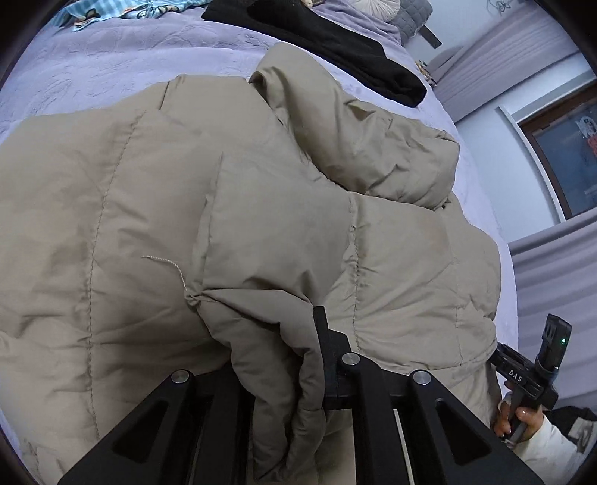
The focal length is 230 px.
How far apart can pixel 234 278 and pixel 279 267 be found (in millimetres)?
17

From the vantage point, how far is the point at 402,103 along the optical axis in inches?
15.29

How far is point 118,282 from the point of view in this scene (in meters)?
0.065

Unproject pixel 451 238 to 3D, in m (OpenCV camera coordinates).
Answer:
(0.147, -0.016, 0.188)

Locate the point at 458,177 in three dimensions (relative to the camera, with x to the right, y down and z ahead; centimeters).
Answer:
(34.8, -17.1, 39.9)

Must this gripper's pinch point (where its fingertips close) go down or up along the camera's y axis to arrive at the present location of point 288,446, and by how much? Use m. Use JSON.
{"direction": "down", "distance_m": 0.035}

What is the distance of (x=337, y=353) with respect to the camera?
80 mm

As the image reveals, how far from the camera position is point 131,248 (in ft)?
0.229

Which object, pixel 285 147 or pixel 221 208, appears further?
pixel 285 147

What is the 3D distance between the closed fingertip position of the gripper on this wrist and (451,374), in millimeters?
132

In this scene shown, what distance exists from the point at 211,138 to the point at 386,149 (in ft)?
0.449

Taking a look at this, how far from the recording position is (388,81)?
356mm

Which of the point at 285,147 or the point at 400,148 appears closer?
the point at 285,147

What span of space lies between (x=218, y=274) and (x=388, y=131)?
0.184 m

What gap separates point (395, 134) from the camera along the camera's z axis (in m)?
0.178

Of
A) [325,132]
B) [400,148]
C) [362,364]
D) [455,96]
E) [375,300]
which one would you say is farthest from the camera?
[455,96]

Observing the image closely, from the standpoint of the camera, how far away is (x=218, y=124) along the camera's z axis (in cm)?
10.7

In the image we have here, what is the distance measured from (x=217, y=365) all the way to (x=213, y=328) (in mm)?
21

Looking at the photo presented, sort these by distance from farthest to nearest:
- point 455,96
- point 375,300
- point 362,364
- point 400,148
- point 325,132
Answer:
1. point 455,96
2. point 400,148
3. point 325,132
4. point 375,300
5. point 362,364

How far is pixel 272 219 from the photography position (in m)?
0.090

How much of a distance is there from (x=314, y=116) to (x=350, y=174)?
0.049 metres

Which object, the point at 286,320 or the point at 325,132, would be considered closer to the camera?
the point at 286,320

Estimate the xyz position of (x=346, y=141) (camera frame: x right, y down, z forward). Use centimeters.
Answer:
(3.2, -7.8, 14.4)

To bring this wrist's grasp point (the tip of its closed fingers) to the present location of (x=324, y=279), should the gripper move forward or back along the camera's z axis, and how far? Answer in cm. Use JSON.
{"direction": "back", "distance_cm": 2.4}

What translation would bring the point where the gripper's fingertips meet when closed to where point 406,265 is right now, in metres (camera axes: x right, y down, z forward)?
(0.066, -0.028, 0.002)

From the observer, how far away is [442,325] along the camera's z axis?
0.136 metres

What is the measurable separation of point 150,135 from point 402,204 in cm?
17.1
